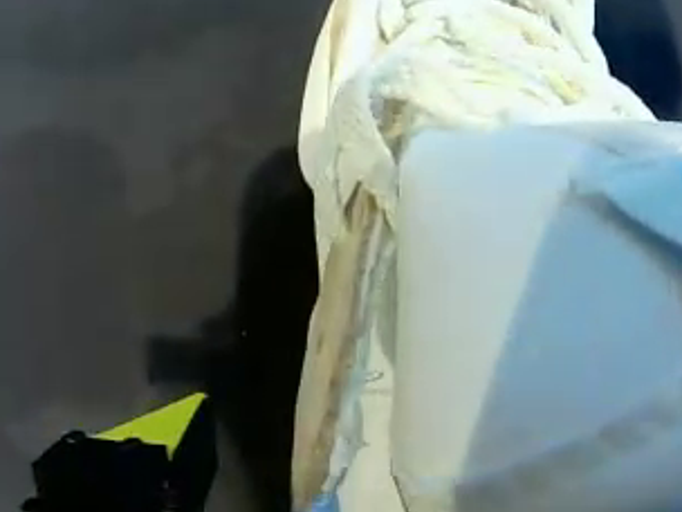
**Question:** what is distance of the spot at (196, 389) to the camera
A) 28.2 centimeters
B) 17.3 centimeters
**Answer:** B) 17.3 centimeters

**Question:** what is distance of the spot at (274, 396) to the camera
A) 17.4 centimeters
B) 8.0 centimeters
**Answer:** A) 17.4 centimeters

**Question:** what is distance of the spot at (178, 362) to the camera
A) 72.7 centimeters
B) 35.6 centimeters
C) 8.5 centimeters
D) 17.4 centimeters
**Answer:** D) 17.4 centimeters

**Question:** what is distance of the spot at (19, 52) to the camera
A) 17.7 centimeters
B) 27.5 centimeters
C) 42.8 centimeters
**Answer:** A) 17.7 centimeters

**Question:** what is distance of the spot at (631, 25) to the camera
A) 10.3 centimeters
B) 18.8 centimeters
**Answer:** B) 18.8 centimeters

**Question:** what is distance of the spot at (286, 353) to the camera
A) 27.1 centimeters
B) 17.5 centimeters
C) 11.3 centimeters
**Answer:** B) 17.5 centimeters

